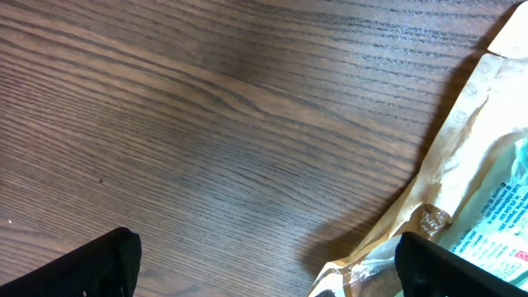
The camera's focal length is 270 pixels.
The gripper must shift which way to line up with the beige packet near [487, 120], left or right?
Right.
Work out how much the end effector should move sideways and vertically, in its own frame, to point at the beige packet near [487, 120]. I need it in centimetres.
Right 10.8 centimetres / up 2.8 centimetres.
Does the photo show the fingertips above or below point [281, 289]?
Above.
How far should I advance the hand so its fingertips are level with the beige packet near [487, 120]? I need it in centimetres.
5.0 centimetres.
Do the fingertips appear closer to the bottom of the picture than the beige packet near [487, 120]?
Yes.
